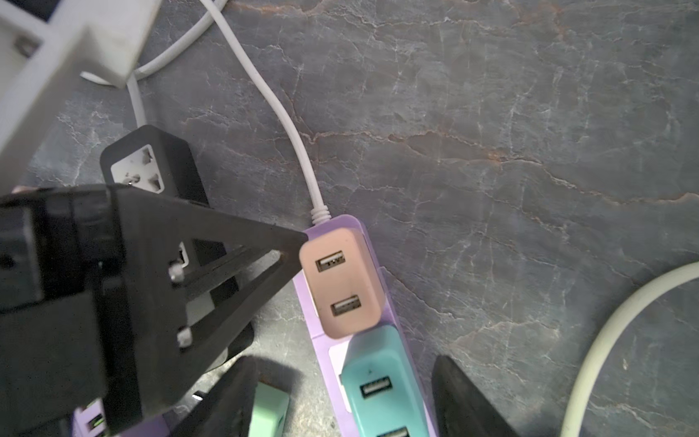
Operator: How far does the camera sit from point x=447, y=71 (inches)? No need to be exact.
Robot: 8 inches.
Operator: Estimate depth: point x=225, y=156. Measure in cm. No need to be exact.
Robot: 21 centimetres.
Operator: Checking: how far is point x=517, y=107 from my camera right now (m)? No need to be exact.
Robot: 0.19 metres.
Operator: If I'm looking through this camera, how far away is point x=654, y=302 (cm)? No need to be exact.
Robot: 17 centimetres.
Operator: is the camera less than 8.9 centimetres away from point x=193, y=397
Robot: No.
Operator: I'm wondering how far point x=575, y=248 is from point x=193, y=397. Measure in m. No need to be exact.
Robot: 0.27 metres.
